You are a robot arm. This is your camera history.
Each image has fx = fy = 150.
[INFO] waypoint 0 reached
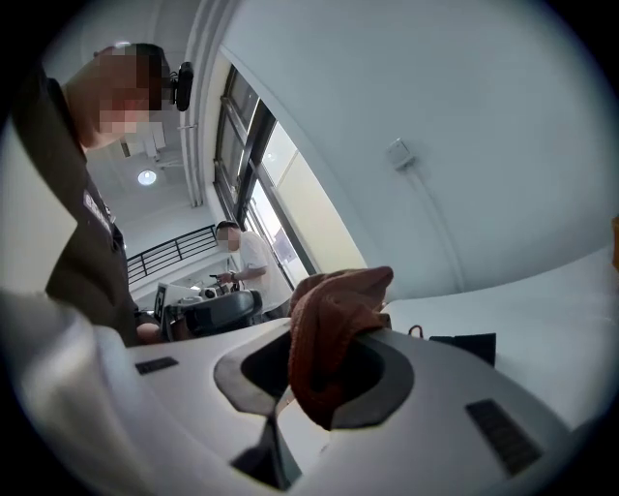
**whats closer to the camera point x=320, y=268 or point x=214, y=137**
point x=320, y=268

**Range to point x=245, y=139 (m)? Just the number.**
1.61

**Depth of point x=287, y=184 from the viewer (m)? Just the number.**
1.40

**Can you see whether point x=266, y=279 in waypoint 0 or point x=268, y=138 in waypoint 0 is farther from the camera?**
point x=268, y=138 in waypoint 0

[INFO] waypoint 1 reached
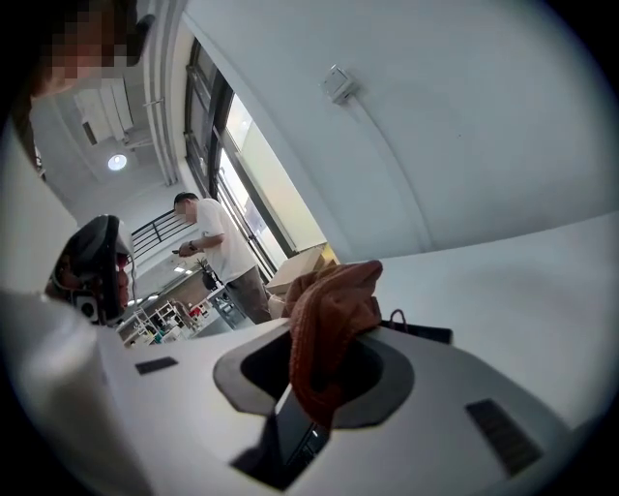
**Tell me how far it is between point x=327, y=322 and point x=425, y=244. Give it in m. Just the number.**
0.43

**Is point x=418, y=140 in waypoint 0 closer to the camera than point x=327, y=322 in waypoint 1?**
No.

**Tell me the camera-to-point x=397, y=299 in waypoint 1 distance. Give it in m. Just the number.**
0.24

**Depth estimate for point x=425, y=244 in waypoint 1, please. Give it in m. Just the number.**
0.36

